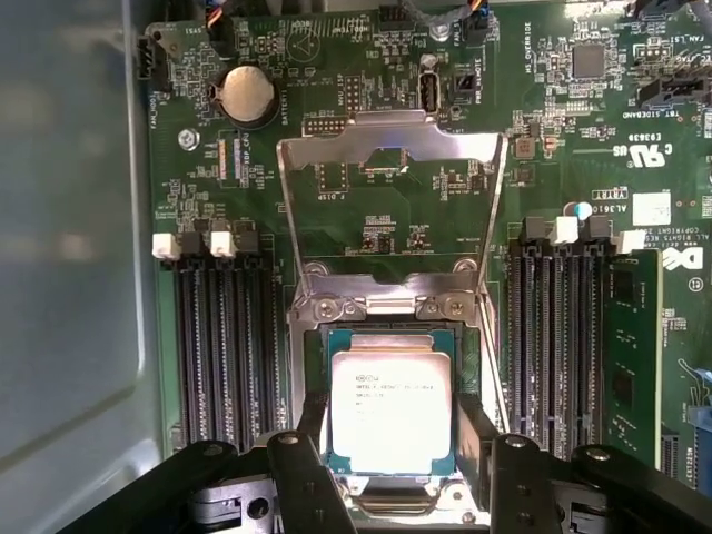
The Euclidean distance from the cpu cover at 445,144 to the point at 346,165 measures 37 mm.
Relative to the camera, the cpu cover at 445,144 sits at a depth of 159 mm.
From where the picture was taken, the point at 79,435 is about 129 mm away.
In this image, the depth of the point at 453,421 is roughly 150 mm.
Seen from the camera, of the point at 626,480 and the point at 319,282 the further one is the point at 319,282.
